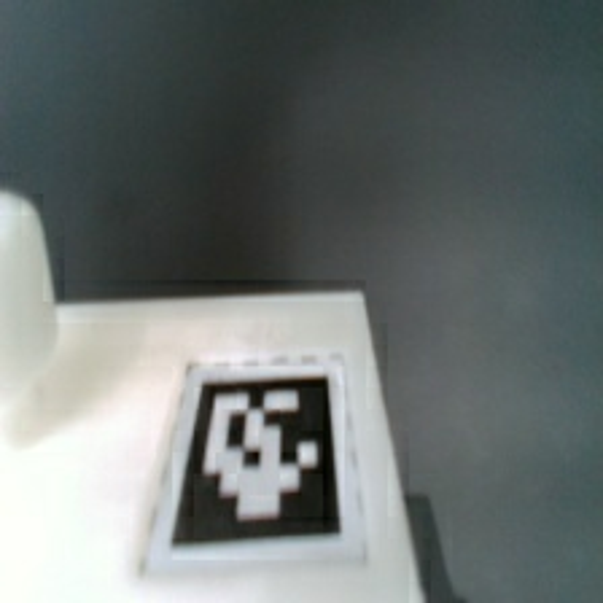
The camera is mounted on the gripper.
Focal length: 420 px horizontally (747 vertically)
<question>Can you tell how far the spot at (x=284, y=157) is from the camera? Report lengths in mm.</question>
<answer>Approx. 134 mm</answer>
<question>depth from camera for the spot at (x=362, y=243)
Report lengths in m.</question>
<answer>Approx. 0.140 m</answer>
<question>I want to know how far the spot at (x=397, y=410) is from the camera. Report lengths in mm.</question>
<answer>Approx. 154 mm</answer>
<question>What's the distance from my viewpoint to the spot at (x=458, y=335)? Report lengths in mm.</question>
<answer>Approx. 148 mm</answer>
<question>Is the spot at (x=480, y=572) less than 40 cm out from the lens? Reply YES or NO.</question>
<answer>YES</answer>
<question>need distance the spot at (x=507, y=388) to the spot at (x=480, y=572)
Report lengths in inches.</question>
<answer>Approx. 1.8 in</answer>
